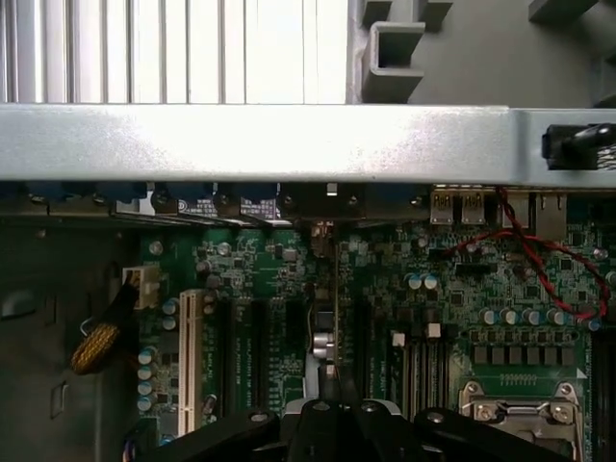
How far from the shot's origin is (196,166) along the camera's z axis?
3.18 inches

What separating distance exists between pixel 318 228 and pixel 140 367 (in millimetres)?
136

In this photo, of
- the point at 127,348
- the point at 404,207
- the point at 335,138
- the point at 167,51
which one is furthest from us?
the point at 167,51

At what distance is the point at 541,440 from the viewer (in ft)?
0.74

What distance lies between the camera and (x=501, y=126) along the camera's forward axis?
0.261 feet

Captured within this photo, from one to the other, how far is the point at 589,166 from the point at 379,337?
16.9cm

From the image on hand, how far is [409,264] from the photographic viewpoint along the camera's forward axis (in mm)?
231

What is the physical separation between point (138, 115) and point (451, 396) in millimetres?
228

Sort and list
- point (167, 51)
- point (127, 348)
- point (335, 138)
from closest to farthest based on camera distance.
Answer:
point (335, 138), point (127, 348), point (167, 51)

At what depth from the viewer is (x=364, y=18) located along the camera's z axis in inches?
9.39

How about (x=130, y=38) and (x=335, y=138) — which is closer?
(x=335, y=138)

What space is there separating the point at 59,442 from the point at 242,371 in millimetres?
95

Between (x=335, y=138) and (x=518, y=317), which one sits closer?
(x=335, y=138)

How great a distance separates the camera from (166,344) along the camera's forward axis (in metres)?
0.23

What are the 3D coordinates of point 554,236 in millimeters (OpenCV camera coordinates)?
(132, 0, 201)

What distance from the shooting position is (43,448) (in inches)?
6.38

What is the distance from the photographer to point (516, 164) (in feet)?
0.26

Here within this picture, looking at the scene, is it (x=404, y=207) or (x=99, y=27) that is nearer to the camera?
(x=404, y=207)

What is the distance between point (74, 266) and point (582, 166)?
20.2 centimetres

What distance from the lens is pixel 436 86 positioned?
24.3 cm

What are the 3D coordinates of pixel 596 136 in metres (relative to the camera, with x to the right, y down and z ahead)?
(0.056, -0.019, 0.072)

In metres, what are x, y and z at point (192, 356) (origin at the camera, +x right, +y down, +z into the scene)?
(-0.067, 0.071, 0.220)
